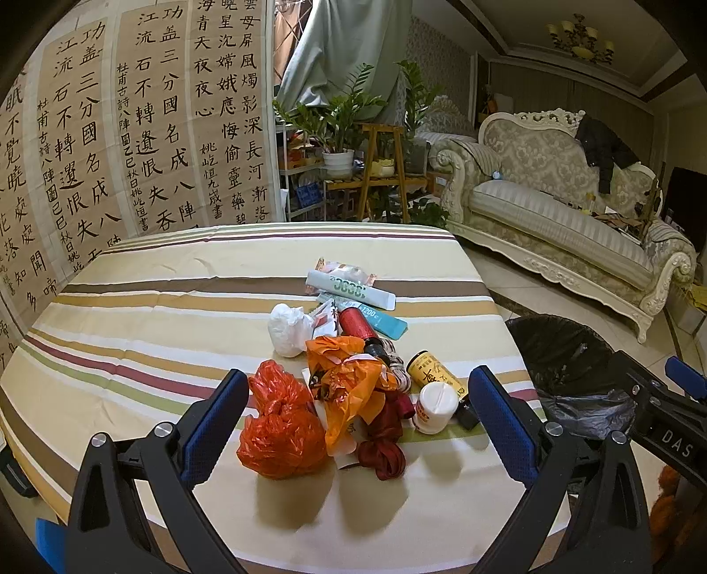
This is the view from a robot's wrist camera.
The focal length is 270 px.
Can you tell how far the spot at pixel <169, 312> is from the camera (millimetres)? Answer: Around 263 millimetres.
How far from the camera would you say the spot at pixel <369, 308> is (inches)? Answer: About 10.4 inches from the camera.
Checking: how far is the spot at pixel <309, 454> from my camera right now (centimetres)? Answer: Around 12.8 centimetres.
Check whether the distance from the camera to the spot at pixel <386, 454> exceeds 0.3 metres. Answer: Nope.
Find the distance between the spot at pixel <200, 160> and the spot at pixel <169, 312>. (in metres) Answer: About 0.791 metres, straight-line.
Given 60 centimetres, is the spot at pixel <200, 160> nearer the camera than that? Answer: Nope.
